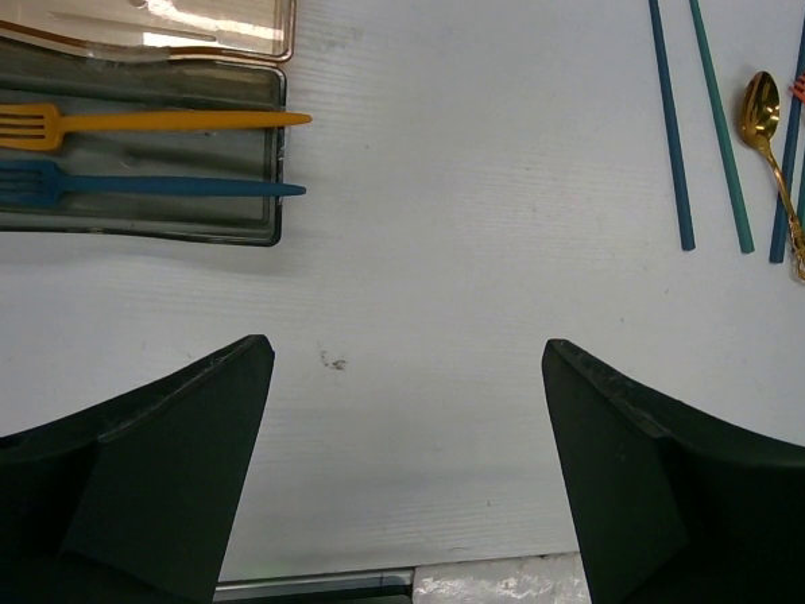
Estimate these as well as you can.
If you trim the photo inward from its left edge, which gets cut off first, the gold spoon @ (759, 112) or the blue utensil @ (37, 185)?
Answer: the blue utensil
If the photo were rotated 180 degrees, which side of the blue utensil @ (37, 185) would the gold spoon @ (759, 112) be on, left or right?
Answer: left
